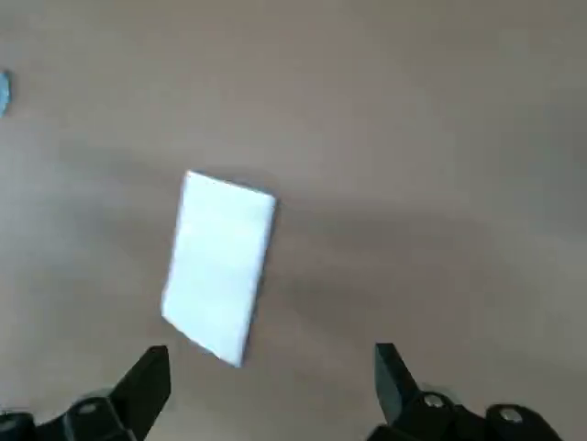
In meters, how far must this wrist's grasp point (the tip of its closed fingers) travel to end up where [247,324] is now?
0.281

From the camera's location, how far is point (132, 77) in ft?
1.695

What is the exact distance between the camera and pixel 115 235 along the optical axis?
538 mm

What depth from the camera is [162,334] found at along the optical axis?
0.499 meters

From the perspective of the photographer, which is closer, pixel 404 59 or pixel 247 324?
pixel 404 59

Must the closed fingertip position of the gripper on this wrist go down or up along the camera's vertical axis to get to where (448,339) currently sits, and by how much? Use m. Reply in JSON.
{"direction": "down", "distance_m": 0.054}

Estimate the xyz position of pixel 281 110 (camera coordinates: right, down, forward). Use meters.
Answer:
(-0.016, -0.127, 0.406)

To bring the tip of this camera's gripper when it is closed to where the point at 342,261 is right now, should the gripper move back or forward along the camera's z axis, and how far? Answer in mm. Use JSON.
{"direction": "forward", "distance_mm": 216}

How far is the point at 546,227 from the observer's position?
0.947 ft

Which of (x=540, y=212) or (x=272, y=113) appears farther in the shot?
(x=272, y=113)

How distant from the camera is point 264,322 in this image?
418 mm

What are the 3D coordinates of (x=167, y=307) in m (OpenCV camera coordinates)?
(-0.177, 0.118, 0.492)

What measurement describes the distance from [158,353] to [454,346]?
0.285 metres

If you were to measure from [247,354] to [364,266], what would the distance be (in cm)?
18.6

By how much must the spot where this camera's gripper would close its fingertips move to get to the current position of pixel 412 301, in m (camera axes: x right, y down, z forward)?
(0.122, 0.022, 0.185)

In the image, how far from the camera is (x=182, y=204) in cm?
47.2

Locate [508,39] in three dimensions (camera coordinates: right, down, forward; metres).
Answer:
(0.182, -0.155, 0.299)

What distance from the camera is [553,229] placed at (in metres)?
0.286

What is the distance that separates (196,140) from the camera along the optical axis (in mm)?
464

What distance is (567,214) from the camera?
0.282 meters

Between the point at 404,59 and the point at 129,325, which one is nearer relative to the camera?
the point at 404,59

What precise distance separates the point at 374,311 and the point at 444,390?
93mm

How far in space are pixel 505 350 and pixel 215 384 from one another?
34.0cm

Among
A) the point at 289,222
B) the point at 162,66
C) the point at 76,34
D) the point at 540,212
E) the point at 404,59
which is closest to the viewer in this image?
the point at 540,212

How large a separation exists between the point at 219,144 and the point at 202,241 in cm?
12.4

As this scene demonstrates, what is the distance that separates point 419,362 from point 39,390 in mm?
667

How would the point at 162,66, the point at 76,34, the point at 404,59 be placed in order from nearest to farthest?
the point at 404,59
the point at 162,66
the point at 76,34
